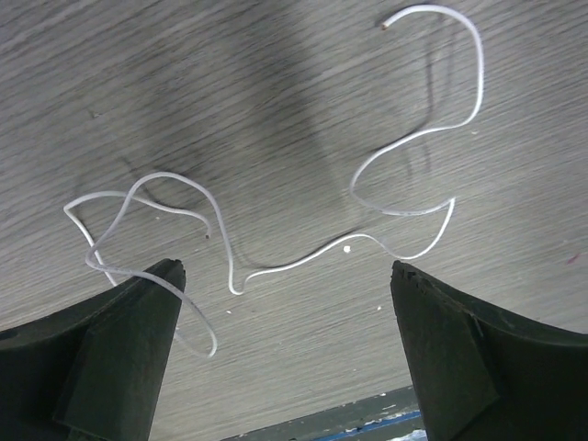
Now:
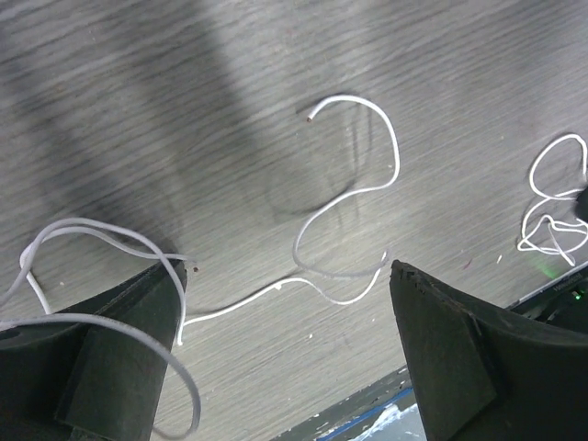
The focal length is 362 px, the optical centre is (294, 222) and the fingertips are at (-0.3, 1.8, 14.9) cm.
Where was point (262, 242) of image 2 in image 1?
[332, 202]
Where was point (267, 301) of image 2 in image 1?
[336, 264]
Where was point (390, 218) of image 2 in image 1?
[472, 191]
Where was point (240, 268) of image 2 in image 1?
[309, 226]
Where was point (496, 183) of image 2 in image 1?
out of view
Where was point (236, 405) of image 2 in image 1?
[302, 363]
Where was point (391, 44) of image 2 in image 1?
out of view
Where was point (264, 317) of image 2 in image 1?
[331, 279]
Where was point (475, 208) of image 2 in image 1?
[584, 191]
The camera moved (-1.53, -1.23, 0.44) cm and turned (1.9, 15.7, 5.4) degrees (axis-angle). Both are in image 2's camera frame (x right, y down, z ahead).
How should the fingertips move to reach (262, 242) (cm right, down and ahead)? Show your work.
In image 1: (332, 202)
Lens distortion: small
Without the rotation = (332, 202) rotated by (-1.9, -15.7, -5.4) degrees = (231, 215)
Disparity in x = 231 - 262 = -31 px
Pixels from centre = 231 - 294 = -63 px
Depth = (focal length * move right - pixels from centre * move ahead) / disparity = (362 * (-1.53) - (-63) * 0.44) / (-31) = (-553.86 - (-27.72)) / (-31) = -526.14 / (-31) = 17.0 cm
Right of the camera = (x - centre x) * depth / focal length = (262 - 294) * 17.0 / 362 = -1.5 cm
Down from the camera = (y - centre y) * depth / focal length = (242 - 222) * 17.0 / 362 = 0.9 cm
From the fingertips = (right, down, depth) - fingertips = (-1.5, 0.9, 17.0) - (-0.3, 1.8, 14.9) = (-1.2, -0.9, 2.1) cm
Between the fingers? no
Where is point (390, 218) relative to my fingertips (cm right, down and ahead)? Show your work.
In image 1: (472, 191)
Lens distortion: small
Without the rotation = (472, 191) rotated by (-1.9, -15.7, -5.4) degrees = (358, 195)
Disparity in x = 358 - 390 = -32 px
Pixels from centre = 358 - 294 = 64 px
Depth = (focal length * move right - pixels from centre * move ahead) / disparity = (362 * (-1.53) - 64 * 0.44) / (-32) = (-553.86 - 28.16) / (-32) = -582.02 / (-32) = 18.2 cm
Right of the camera = (x - centre x) * depth / focal length = (390 - 294) * 18.2 / 362 = 4.8 cm
Down from the camera = (y - centre y) * depth / focal length = (218 - 222) * 18.2 / 362 = -0.2 cm
From the fingertips = (right, down, depth) - fingertips = (4.8, -0.2, 18.2) - (-0.3, 1.8, 14.9) = (5.1, -2.0, 3.3) cm
Between the fingers? no
